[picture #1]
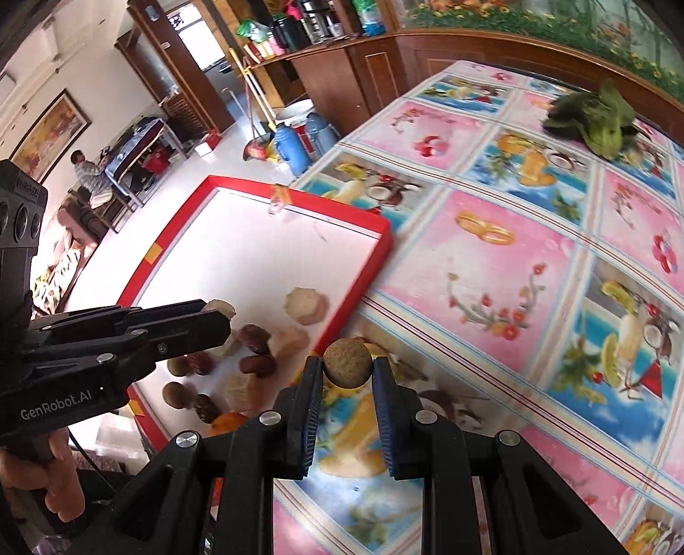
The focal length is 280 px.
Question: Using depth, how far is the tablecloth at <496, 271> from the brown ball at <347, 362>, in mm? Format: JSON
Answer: {"value_mm": 142}

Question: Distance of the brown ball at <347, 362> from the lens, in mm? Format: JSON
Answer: {"value_mm": 112}

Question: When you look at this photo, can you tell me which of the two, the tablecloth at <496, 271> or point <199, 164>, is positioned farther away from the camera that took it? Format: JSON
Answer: {"value": "point <199, 164>"}

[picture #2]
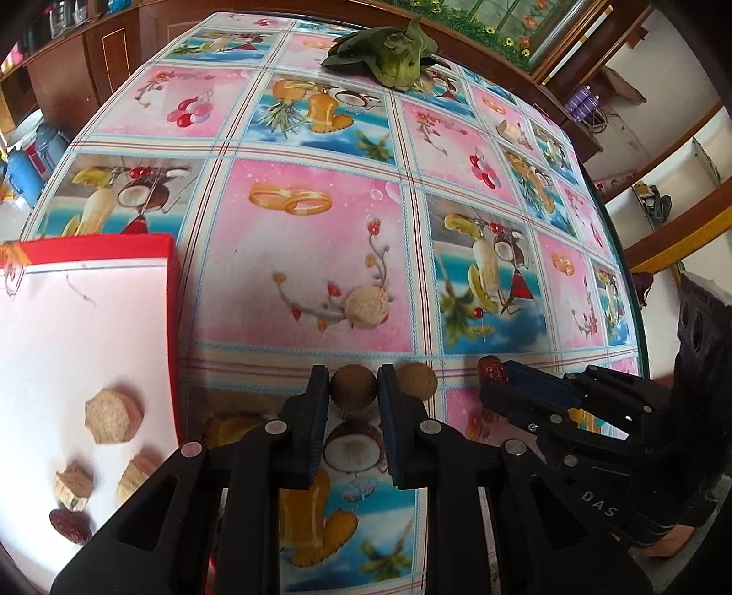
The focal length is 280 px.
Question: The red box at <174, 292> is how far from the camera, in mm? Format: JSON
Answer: {"value_mm": 114}

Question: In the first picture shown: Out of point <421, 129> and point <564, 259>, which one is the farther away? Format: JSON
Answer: {"value": "point <421, 129>"}

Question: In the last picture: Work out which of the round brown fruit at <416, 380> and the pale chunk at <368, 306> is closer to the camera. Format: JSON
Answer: {"value": "round brown fruit"}

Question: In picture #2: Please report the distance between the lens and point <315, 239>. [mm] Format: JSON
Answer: {"value_mm": 165}

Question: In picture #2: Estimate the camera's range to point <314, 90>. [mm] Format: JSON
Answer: {"value_mm": 220}

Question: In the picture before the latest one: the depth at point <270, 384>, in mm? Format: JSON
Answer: {"value_mm": 190}

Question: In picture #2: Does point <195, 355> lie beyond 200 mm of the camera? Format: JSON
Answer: {"value": false}

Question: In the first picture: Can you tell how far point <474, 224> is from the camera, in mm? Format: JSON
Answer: {"value_mm": 215}

